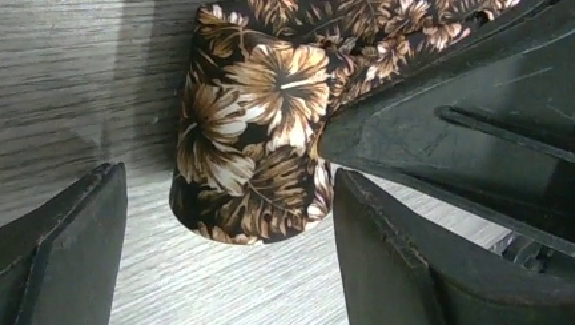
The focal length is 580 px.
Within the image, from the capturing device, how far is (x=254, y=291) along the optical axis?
0.23 metres

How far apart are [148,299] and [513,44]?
13.0 centimetres

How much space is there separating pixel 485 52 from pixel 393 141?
0.03m

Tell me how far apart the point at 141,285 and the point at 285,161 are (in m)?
0.07

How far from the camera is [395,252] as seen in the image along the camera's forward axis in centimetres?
9.2

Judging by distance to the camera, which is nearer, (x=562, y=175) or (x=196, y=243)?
(x=562, y=175)

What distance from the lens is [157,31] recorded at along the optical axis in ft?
0.47

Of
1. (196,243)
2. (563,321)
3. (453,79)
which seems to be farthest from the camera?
(196,243)

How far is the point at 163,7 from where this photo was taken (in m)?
0.14

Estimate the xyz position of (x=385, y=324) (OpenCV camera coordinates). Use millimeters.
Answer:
(16, 27, 100)

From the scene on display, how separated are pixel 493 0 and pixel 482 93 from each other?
5.31 inches

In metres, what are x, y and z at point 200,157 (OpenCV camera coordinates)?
(-0.022, -0.001, 0.144)

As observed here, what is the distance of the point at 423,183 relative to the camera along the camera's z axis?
0.17 meters

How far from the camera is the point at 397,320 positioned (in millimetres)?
93

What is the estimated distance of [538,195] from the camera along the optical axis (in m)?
0.17

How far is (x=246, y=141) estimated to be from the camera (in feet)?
0.46

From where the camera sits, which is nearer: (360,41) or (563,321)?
(563,321)

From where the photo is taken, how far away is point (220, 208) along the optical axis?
0.15m

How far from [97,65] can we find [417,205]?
22.5cm

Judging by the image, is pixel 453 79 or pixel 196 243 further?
pixel 196 243

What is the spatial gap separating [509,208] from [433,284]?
96mm

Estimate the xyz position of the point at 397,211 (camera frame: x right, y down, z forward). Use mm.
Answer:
(20, 9, 110)

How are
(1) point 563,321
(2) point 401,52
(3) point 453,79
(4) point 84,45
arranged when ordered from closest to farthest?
(1) point 563,321, (4) point 84,45, (3) point 453,79, (2) point 401,52
